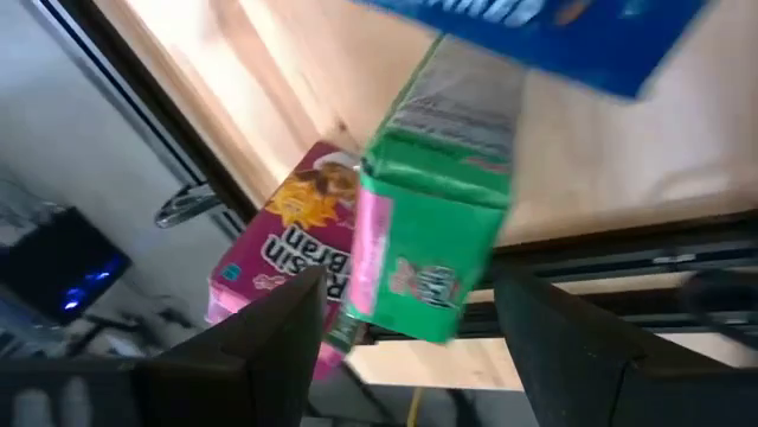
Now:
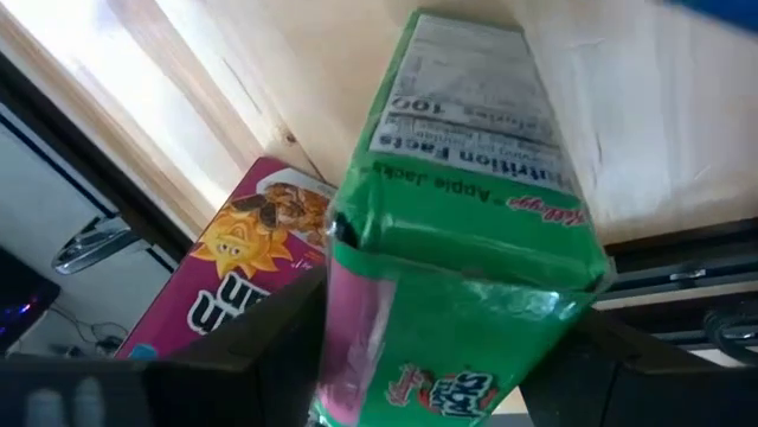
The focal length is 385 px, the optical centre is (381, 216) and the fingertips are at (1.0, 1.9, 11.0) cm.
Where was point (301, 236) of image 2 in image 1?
[346, 203]
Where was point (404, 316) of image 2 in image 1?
[399, 222]
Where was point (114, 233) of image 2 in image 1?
[201, 197]
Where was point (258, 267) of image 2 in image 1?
[313, 223]
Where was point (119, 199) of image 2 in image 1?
[207, 171]
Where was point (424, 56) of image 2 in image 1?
[437, 68]
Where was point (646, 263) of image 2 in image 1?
[630, 248]
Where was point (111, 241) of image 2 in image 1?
[199, 203]
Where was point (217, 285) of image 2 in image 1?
[282, 231]
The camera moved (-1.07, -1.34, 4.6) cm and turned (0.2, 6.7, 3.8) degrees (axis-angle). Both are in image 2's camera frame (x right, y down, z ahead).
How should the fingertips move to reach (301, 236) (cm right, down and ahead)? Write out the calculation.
In image 1: (346, 203)
Lens distortion: small
Corrected for the turn = (346, 203) rotated by (-0.2, -6.7, -3.8) degrees = (299, 208)
Disparity in y = 208 - 236 = -28 px
Pixels from centre = 208 - 216 = -8 px
Depth = (focal length * move down - pixels from centre * move ahead) / disparity = (385 * (-1.34) - (-8) * 4.6) / (-28) = (-515.9 - (-36.8)) / (-28) = -479.1 / (-28) = 17.1 cm
Right of the camera = (x - centre x) * depth / focal length = (301 - 381) * 17.1 / 385 = -3.6 cm
Down from the camera = (y - centre y) * depth / focal length = (236 - 216) * 17.1 / 385 = 0.9 cm
Offset = (right, down, depth) - fingertips = (-3.6, 0.9, 17.1) - (1.0, 1.9, 11.0) = (-4.6, -1.0, 6.1) cm
Between the fingers? no
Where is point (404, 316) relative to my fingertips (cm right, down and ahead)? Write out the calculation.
In image 1: (399, 222)
Lens distortion: small
Corrected for the turn = (399, 222) rotated by (-0.2, -6.7, -3.8) degrees = (354, 224)
Disparity in y = 224 - 316 = -92 px
Pixels from centre = 224 - 216 = 8 px
Depth = (focal length * move down - pixels from centre * move ahead) / disparity = (385 * (-1.34) - 8 * 4.6) / (-92) = (-515.9 - 36.8) / (-92) = -552.7 / (-92) = 6.0 cm
Right of the camera = (x - centre x) * depth / focal length = (404 - 381) * 6.0 / 385 = 0.4 cm
Down from the camera = (y - centre y) * depth / focal length = (316 - 216) * 6.0 / 385 = 1.6 cm
Offset = (right, down, depth) - fingertips = (0.4, 1.6, 6.0) - (1.0, 1.9, 11.0) = (-0.6, -0.3, -5.0) cm
Between the fingers? no
